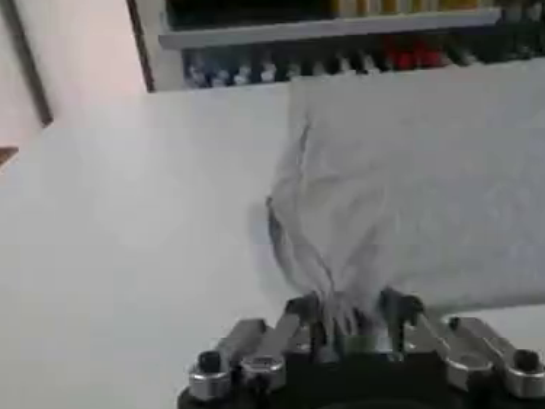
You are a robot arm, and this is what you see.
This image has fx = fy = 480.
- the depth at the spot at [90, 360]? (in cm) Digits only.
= 22.2
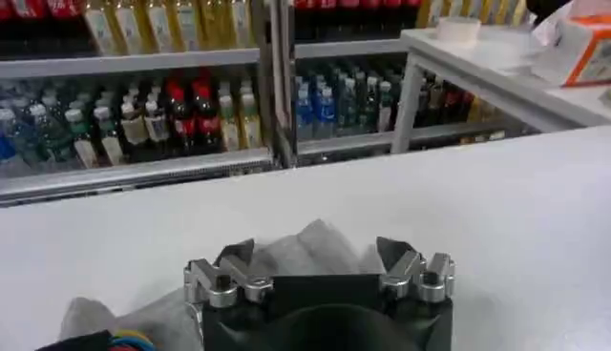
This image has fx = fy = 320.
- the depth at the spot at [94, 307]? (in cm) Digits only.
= 17.4
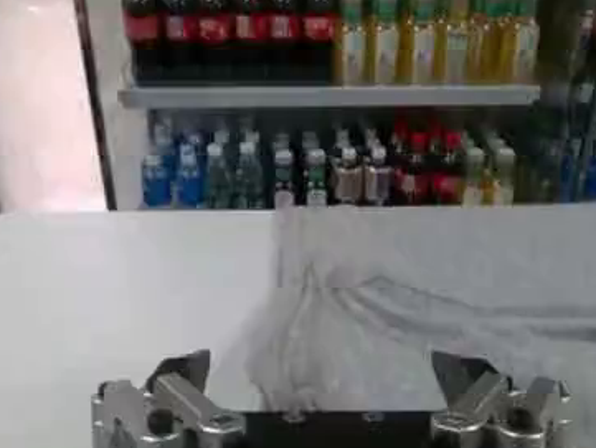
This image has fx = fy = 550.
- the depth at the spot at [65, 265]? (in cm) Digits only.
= 37.3
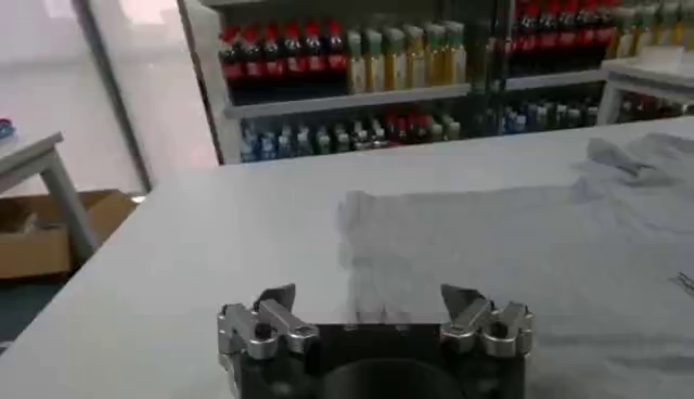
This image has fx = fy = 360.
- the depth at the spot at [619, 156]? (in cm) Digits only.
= 48.3
